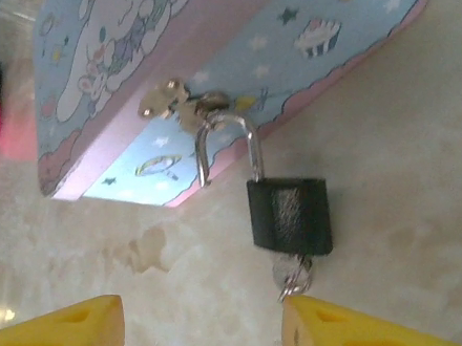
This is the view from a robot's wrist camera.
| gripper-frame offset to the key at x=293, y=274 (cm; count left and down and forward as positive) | (-3.6, 4.5, 6.2) |
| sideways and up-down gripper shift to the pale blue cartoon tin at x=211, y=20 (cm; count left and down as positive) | (-0.2, -5.6) |
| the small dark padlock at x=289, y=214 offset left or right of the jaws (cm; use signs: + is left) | -3.1 |
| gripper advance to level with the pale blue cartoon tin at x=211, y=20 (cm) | 6.0 |
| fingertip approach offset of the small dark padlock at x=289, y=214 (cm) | 6.0 |
